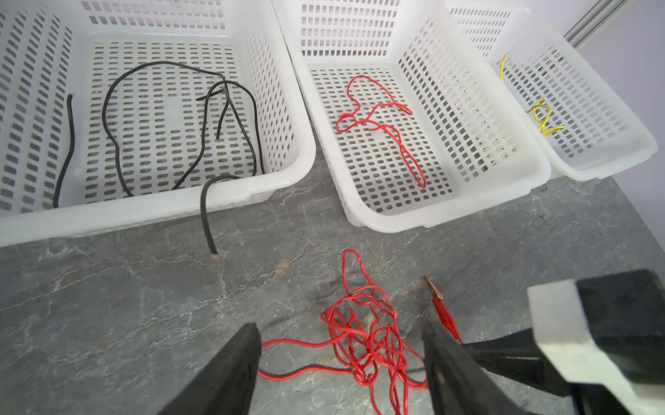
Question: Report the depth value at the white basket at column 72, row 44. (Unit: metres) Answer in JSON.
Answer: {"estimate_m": 0.288}

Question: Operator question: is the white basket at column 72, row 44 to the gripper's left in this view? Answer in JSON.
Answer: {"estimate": true}

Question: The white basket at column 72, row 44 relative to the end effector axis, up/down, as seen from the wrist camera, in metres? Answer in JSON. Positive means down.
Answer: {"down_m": -0.124}

